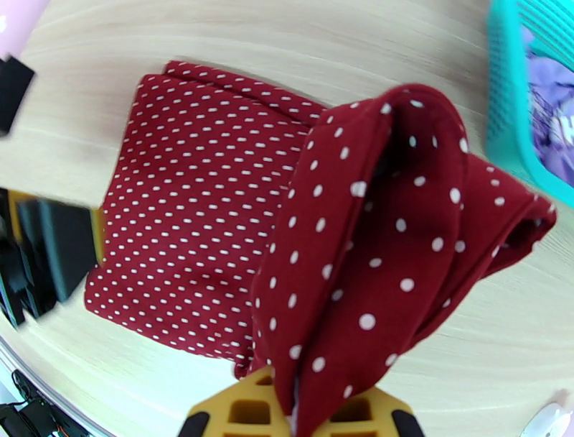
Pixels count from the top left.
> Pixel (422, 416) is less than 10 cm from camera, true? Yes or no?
No
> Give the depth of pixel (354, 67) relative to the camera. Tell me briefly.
It's 24.0 cm away.
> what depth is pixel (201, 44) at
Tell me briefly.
24.7 cm.
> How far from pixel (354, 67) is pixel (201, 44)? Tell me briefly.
Best guess: 15.1 cm.
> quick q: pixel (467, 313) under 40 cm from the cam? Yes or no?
Yes
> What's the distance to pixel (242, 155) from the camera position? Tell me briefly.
Roughly 23.7 cm.
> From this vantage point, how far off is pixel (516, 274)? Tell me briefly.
23.9 cm or so.
